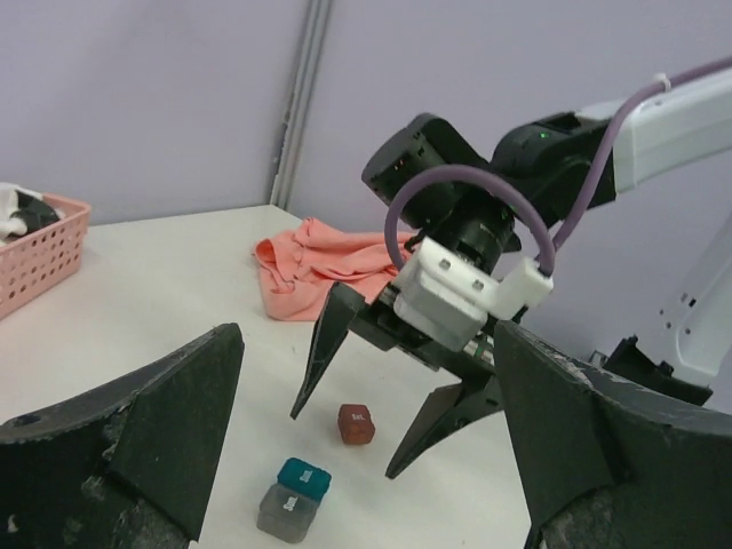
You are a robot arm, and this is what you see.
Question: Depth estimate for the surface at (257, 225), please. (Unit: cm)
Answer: I'd estimate 85.6 cm.

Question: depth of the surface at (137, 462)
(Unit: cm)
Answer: Its depth is about 8.1 cm.

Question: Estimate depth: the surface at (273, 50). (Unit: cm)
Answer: I'd say 86.1 cm.

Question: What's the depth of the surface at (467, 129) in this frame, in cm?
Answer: About 79.6 cm.

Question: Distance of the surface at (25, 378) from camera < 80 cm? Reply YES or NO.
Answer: YES

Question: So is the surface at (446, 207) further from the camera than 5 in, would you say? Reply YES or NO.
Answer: YES

